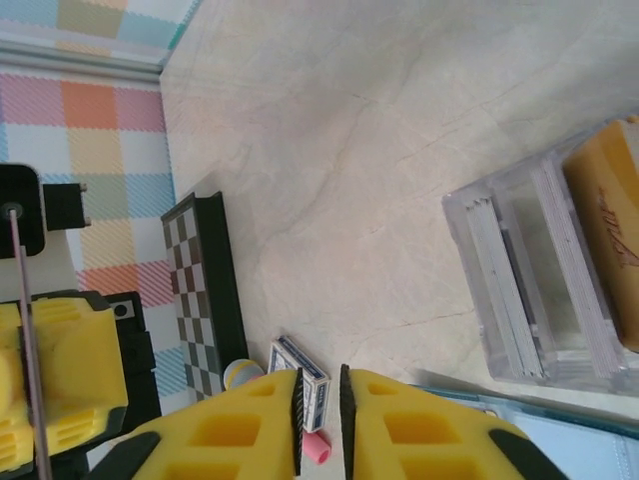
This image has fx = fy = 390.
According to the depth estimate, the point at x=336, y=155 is 36 cm from the camera.
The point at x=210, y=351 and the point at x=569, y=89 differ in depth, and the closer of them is the point at x=569, y=89.
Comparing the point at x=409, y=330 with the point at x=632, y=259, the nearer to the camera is the point at x=632, y=259.
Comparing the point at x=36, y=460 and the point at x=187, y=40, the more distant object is the point at x=187, y=40.
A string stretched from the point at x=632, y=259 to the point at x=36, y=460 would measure 22 cm.
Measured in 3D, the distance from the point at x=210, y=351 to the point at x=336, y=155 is 36 cm.
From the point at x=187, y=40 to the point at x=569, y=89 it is 59 cm.
